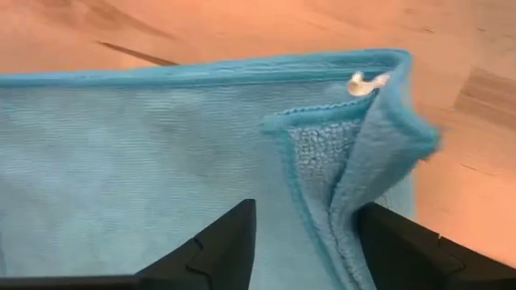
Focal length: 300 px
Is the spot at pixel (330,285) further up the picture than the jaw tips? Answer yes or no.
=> No.
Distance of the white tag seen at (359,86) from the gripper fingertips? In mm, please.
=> My estimate: 57 mm.
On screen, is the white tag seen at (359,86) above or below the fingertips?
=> In the image, the white tag seen at (359,86) is above the fingertips.
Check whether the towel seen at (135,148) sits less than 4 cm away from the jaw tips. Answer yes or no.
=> no
